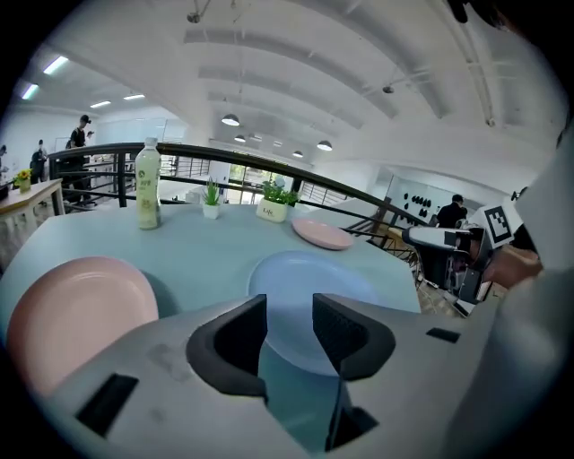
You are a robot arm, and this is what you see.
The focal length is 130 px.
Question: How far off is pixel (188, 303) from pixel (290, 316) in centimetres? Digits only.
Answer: 14.6

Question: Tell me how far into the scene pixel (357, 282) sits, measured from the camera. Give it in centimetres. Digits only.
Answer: 27.5

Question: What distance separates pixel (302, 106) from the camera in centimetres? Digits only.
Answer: 358.2

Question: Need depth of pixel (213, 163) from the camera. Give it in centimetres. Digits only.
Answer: 592.5

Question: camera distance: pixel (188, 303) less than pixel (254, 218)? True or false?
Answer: True

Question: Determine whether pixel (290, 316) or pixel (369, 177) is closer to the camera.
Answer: pixel (290, 316)

